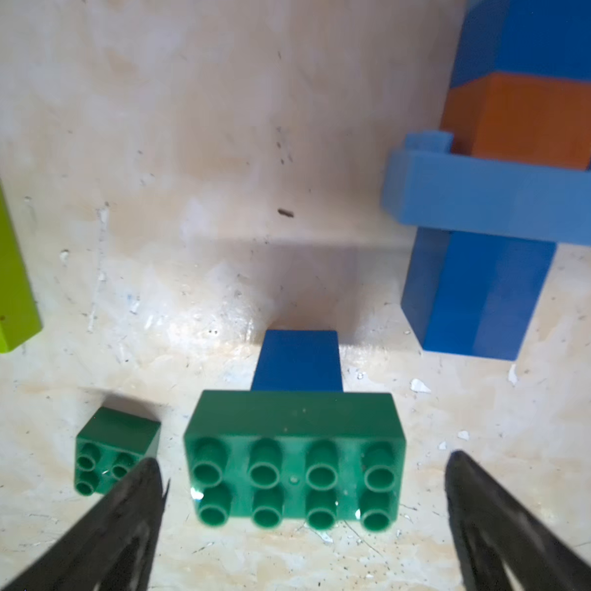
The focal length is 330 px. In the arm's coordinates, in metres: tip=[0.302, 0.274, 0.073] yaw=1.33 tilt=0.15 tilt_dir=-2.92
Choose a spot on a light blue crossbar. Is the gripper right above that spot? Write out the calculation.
Light blue crossbar: pixel (510, 210)
Going straight down, the gripper lands at: (304, 472)
Gap right in the picture ≈ 0.058 m
Gap up in the picture ≈ 0.068 m
Picture right, in the arm's axes = (cos(yaw), sin(yaw)) = (cos(1.33), sin(1.33)) = (0.238, 0.971)
Picture up, in the arm's axes = (-sin(yaw), cos(yaw)) = (-0.971, 0.238)
Move = gap right · picture right + gap up · picture up = 0.058 · (0.238, 0.971) + 0.068 · (-0.971, 0.238) = (-0.052, 0.073) m
New position = tip + move = (0.302, 0.274) + (-0.052, 0.073) = (0.250, 0.347) m
Distance to move = √((-0.052)² + 0.073²) = 0.090 m
Lined up (within 0.02 m)? 0.090 ≥ 0.02, so no
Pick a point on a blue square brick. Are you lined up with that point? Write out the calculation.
Blue square brick: pixel (296, 358)
Going straight down, the gripper lands at: (304, 472)
Gap right in the picture ≈ -0.005 m
Gap up in the picture ≈ 0.012 m
Picture right, in the arm's axes = (cos(yaw), sin(yaw)) = (cos(1.33), sin(1.33)) = (0.238, 0.971)
Picture up, in the arm's axes = (-sin(yaw), cos(yaw)) = (-0.971, 0.238)
Move = gap right · picture right + gap up · picture up = -0.005 · (0.238, 0.971) + 0.012 · (-0.971, 0.238) = (-0.013, -0.002) m
New position = tip + move = (0.302, 0.274) + (-0.013, -0.002) = (0.289, 0.272) m
Distance to move = √((-0.013)² + (-0.002)²) = 0.013 m
Lined up (within 0.02 m)? 0.013 < 0.02, so yes
